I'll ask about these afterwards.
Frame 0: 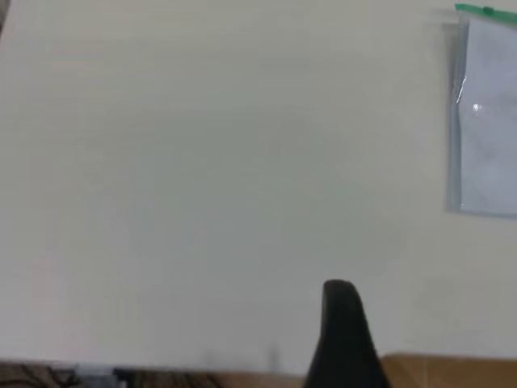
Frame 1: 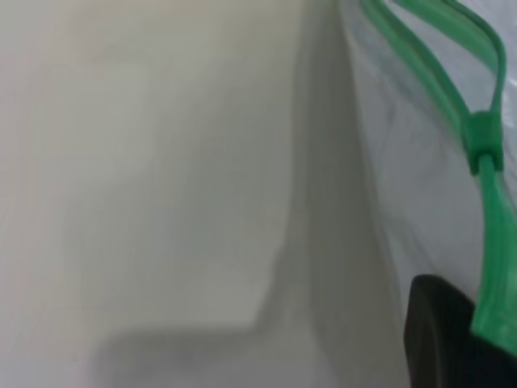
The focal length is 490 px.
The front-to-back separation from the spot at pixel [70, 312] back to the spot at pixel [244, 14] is 56 millimetres.
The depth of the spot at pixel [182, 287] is 215 millimetres.
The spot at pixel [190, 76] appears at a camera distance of 247 millimetres.
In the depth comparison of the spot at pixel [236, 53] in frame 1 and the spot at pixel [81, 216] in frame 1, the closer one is the spot at pixel [81, 216] in frame 1.
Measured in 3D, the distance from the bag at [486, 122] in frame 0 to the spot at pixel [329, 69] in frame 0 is 176 millimetres.
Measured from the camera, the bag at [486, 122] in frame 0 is 531 millimetres away.
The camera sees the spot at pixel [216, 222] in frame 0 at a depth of 490 millimetres.
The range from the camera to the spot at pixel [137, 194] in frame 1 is 225 millimetres.
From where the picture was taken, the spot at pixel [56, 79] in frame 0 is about 538 millimetres away.
